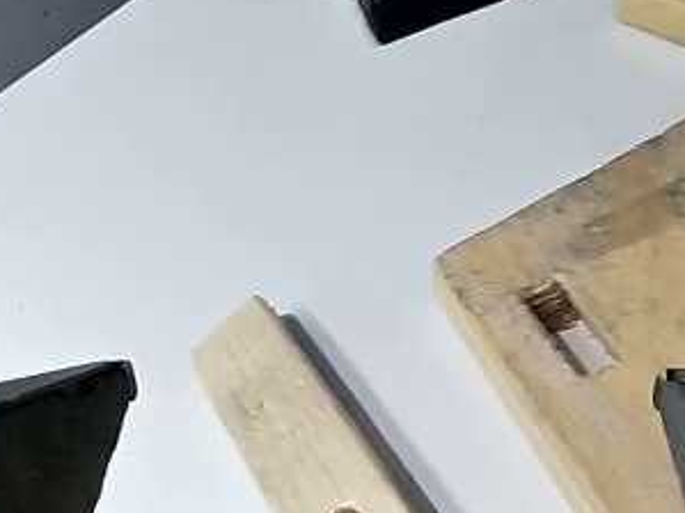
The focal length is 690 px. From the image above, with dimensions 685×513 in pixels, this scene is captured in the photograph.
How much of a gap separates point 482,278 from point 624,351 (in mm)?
52

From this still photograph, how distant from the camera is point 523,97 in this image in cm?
30.6

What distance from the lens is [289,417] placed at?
221 mm

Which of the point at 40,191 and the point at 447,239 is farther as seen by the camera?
the point at 40,191

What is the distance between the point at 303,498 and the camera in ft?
0.663

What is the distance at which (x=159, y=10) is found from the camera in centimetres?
45.9

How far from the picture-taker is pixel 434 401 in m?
0.230

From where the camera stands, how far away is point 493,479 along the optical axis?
8.13 inches

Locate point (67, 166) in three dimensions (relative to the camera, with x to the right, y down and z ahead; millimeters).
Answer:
(-142, -45, 390)

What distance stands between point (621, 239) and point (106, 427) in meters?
0.174

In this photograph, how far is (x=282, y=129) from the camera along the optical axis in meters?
0.350

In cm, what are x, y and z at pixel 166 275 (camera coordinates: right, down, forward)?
(-7.6, 0.9, 31.3)

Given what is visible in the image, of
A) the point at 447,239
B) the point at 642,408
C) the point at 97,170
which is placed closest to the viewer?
the point at 642,408

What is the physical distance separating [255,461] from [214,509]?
3.3 cm

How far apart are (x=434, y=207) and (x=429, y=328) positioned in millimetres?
58

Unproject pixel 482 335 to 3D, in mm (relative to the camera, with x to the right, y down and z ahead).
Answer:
(43, 24, 209)

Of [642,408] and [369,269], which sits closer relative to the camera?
[642,408]

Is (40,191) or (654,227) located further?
(40,191)

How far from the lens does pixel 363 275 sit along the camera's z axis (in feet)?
0.900

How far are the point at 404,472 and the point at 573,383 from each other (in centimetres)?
6.4

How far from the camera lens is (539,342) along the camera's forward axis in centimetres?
20.1

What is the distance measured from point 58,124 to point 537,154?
272 mm

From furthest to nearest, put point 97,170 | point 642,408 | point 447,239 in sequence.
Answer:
point 97,170 > point 447,239 > point 642,408
